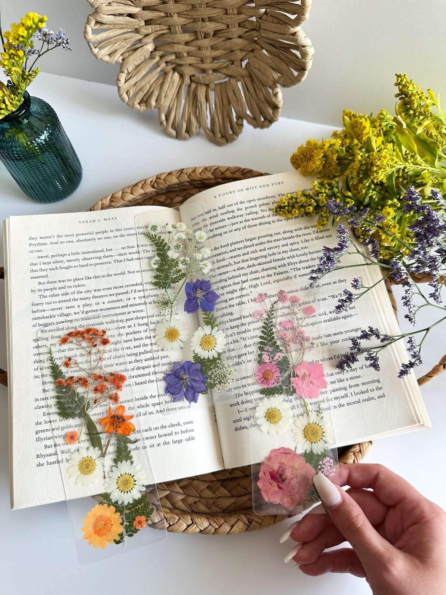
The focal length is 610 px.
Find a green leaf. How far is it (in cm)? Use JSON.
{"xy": [66, 394], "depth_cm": 40.5}
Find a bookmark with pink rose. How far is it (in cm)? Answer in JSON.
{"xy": [290, 403], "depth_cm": 40.3}
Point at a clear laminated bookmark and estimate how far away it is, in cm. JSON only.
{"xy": [98, 440], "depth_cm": 39.8}
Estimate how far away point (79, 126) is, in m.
0.523
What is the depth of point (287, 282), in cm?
42.5
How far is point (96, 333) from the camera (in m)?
0.417
